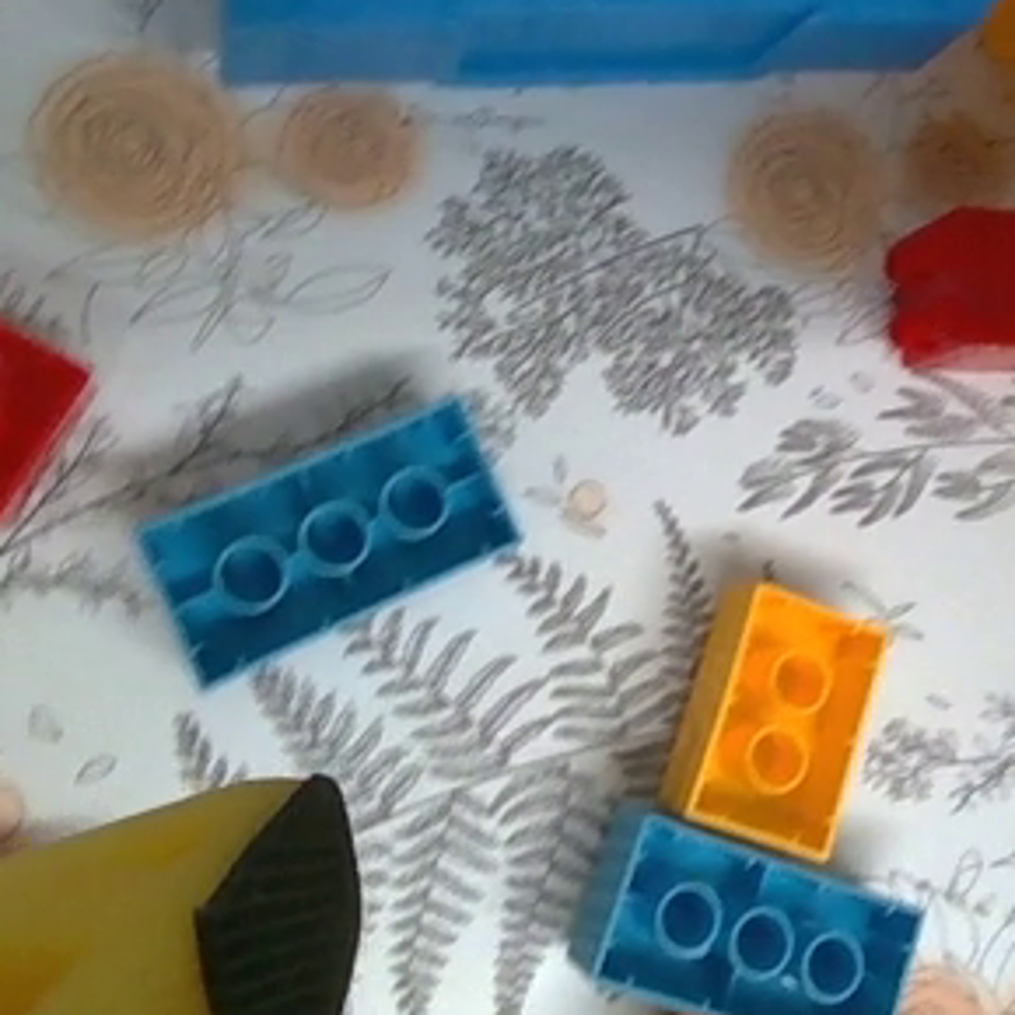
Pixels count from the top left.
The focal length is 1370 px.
**Question:** To fix the centring error on the orange brick near (775, 712), should the camera be rotated right or left?
**Answer:** Right.

**Question:** Sorting by position in the frame with the lowest in the image listed first, which of the blue brick near (747, 929) or the orange brick near (775, 712) comes first?
**Answer:** The blue brick.

